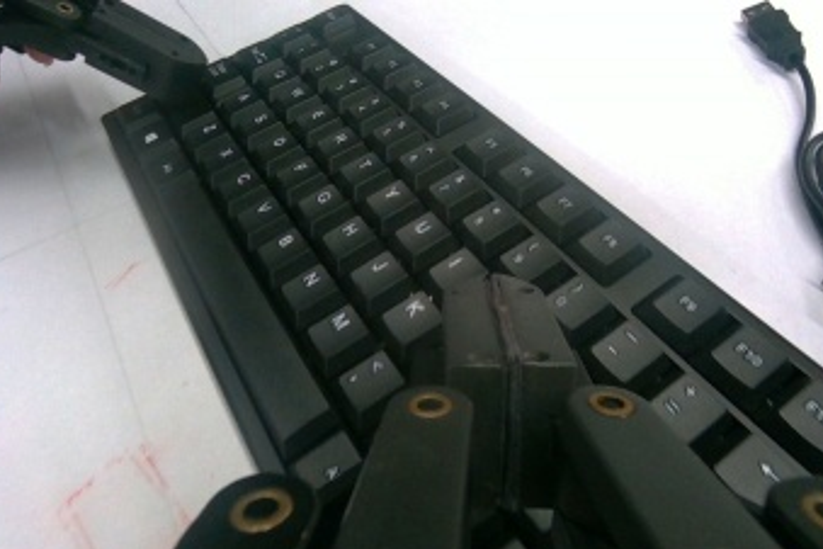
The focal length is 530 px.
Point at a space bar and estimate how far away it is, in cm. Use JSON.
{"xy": [299, 421], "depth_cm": 13.4}
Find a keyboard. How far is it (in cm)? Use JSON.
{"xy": [341, 188], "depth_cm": 18.6}
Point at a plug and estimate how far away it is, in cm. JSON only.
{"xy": [773, 32], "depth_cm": 23.2}
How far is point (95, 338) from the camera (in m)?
0.178
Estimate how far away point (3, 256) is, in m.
0.205
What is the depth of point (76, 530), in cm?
14.2
